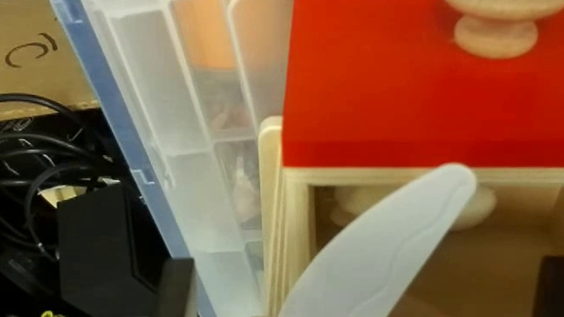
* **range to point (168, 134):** 11 inches
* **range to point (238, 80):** 10 inches
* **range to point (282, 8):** 9 inches
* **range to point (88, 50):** 10 inches
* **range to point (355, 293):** 6 inches
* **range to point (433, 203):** 6 inches
